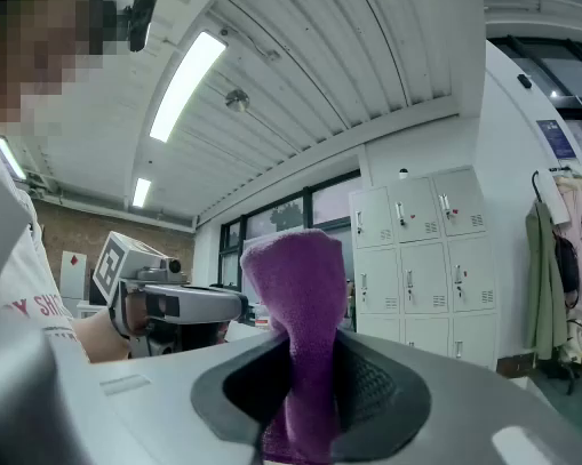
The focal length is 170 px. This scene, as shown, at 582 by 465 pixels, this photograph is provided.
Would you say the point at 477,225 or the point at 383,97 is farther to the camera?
the point at 383,97

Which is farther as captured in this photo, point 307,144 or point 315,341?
point 307,144

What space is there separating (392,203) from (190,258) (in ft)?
16.559

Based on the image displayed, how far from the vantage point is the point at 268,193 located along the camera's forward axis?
2.943 metres

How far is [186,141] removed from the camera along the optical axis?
6.662 feet

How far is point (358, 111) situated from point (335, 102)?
29.3 cm

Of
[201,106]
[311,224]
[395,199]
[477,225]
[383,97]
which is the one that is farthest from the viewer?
[311,224]

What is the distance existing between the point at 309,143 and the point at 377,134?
0.897 m

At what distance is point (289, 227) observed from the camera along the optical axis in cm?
284.9

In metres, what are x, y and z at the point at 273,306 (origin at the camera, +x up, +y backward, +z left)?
(-0.041, -0.091, 0.010)

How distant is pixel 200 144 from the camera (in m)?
2.122

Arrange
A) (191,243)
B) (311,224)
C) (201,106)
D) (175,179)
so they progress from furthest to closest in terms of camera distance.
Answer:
(191,243), (175,179), (311,224), (201,106)

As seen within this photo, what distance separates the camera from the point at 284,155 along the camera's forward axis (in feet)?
8.038

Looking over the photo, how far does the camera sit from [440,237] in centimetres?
82.4

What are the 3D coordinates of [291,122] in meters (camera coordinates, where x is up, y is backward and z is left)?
(1.285, -1.876, 0.029)

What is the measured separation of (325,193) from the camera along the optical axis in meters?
2.525

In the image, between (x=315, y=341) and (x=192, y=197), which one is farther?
(x=192, y=197)

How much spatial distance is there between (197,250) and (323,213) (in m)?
3.746

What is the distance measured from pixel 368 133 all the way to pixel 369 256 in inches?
59.67

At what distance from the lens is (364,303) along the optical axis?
3.447 feet

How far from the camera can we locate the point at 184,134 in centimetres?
191.7

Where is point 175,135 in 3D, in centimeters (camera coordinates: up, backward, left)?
(123.4, -190.6, 148.8)

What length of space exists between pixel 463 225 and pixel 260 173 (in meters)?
2.788
